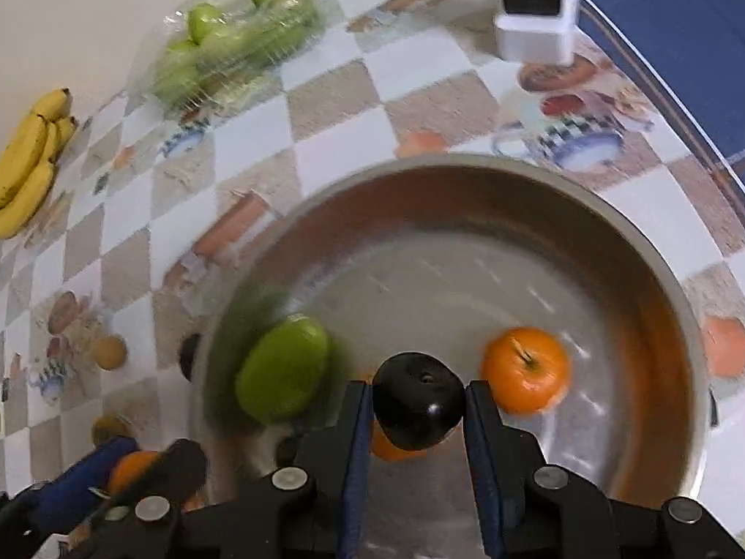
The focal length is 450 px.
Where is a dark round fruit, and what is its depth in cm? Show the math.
Pixel: (416, 391)
Edge pixels: (380, 366), (448, 433)
Apparent size = sqrt((448 - 380)**2 + (433 - 366)**2) = 95 px
Real size ~ 2.6 cm
Depth = focal length * real size / apparent size = 450 * 2.6 / 95 = 12.3 cm
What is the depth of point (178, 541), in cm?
6.3
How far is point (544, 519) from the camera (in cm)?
7.1
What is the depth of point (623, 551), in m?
0.06
